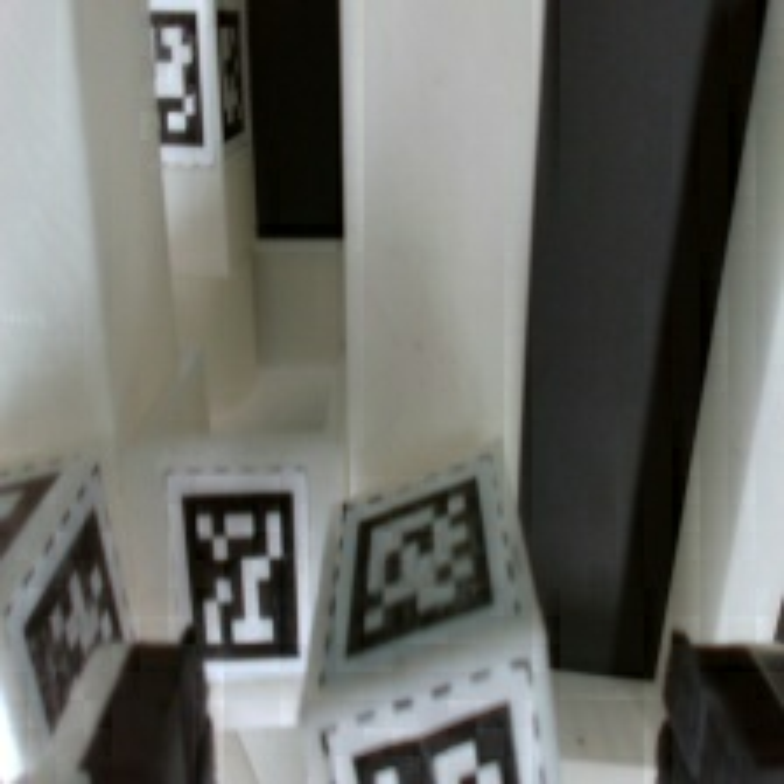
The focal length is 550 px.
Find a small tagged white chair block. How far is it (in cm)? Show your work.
Pixel: (432, 645)
Edge pixels: (316, 633), (536, 616)
Apparent size = √((536 - 316)² + (633 - 616)²) = 221 px
Real size ≈ 3.1 cm
Depth = focal length · real size / apparent size = 550 · 3.1 / 221 = 7.7 cm
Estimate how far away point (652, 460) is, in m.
0.206
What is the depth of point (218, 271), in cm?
16.2
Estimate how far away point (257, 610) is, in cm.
10.4
